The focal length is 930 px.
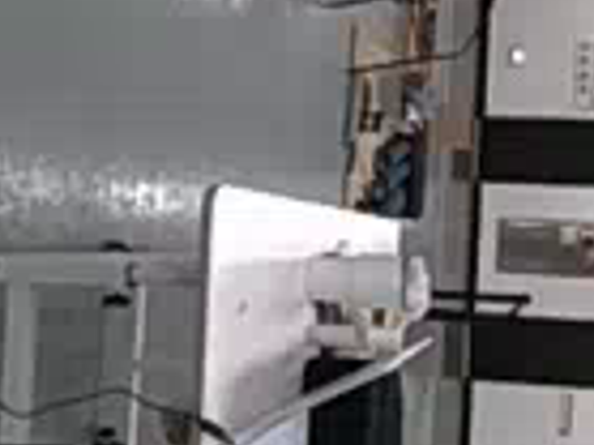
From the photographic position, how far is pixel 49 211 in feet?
7.037

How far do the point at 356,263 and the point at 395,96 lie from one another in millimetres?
4065

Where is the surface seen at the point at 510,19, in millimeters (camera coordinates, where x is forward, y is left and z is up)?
(9002, -2142, 2037)

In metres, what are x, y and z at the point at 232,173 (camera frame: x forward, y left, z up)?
(3.232, 0.209, 0.171)

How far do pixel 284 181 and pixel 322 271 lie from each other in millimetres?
2284

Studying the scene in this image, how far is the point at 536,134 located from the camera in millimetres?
8998

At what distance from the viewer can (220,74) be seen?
3.049 metres

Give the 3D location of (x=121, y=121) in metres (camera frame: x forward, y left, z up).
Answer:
(2.443, 0.439, 0.260)

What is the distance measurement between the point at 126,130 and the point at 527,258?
7307mm

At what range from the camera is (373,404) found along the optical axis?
1.490m

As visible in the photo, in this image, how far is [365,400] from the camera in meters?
1.493

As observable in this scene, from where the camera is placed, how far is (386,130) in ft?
17.404

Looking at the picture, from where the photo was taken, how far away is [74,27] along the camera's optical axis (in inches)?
85.86

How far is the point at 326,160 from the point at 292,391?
2957 mm

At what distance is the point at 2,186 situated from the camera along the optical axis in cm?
196.2

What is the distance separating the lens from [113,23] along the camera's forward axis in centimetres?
235.1
